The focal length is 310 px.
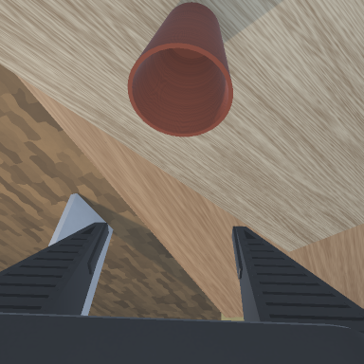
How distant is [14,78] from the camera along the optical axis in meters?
1.092

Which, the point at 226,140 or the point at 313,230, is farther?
the point at 313,230

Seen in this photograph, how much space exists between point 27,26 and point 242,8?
0.193 meters

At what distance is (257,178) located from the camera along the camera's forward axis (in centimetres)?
40.4

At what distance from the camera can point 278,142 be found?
35.8 centimetres

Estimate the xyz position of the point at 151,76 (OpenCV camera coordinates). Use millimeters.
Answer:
(-24, -82, 244)

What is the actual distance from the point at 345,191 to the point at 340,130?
0.106m

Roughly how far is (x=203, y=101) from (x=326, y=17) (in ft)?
0.411

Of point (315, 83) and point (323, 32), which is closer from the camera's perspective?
point (323, 32)

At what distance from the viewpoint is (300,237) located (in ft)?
1.616

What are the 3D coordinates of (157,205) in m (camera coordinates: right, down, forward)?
(-0.036, 0.035, 0.468)

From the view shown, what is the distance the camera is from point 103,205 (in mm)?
1591

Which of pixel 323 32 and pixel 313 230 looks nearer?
pixel 323 32

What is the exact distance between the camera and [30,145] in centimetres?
132.8

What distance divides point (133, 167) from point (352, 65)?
26.9cm

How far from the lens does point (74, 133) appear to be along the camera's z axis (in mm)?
379

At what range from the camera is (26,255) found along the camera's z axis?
82.57 inches

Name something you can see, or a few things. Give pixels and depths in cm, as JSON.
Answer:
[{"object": "cup", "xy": [183, 75], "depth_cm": 27.5}]
